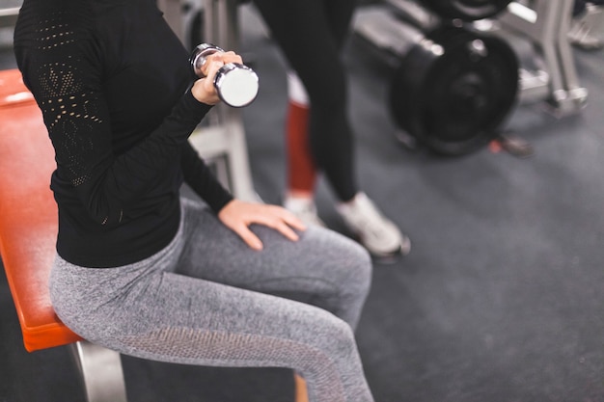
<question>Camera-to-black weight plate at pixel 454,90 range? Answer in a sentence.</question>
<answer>The camera is 11.4 ft from the black weight plate at pixel 454,90.</answer>
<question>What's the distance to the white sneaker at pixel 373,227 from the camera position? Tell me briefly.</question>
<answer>About 10.3 ft from the camera.</answer>
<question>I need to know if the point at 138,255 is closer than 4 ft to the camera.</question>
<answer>No</answer>
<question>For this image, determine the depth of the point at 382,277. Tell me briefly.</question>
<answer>Approximately 10.1 ft.</answer>
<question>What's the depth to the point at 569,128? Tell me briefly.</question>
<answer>12.7 ft, roughly.</answer>
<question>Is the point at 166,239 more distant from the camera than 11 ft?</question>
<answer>No</answer>
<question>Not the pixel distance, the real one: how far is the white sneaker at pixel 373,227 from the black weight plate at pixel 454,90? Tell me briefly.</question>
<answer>Just about 2.0 ft.</answer>
